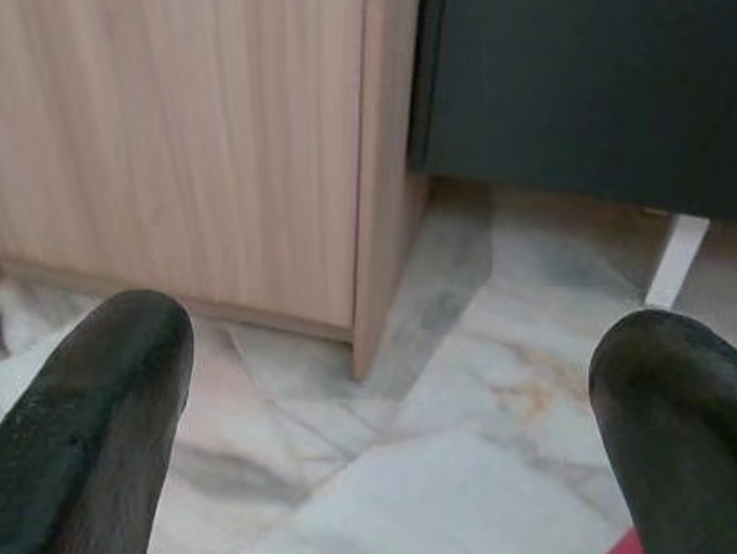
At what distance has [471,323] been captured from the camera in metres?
1.011

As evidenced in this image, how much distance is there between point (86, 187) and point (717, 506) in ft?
2.759

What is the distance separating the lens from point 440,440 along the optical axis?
0.855 metres

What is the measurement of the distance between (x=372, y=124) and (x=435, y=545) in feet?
1.410

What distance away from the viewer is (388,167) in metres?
0.793

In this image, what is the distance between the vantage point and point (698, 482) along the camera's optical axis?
0.254ft

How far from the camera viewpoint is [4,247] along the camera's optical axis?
92.6 cm

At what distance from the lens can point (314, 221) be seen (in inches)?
30.62

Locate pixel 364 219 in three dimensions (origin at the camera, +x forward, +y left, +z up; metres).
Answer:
(0.761, 0.004, 0.057)

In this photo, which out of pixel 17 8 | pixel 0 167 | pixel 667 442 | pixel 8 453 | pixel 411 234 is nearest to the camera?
pixel 8 453

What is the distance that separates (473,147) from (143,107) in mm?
367

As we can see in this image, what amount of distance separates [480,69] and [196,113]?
0.303 meters

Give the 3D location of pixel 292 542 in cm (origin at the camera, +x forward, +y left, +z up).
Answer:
(74.7, 7.9, -27.6)

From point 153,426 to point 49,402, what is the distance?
0.018 meters

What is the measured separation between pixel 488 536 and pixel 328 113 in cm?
46.1

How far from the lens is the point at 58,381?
0.074 metres

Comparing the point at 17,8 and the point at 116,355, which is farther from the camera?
the point at 17,8

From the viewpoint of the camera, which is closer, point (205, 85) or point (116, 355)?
point (116, 355)

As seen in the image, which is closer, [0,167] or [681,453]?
[681,453]

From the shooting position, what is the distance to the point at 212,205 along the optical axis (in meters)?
0.797

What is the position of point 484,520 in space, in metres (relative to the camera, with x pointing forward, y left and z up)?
(0.778, -0.124, -0.261)

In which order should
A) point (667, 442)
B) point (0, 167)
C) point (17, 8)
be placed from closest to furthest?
point (667, 442) → point (17, 8) → point (0, 167)

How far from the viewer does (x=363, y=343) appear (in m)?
0.871
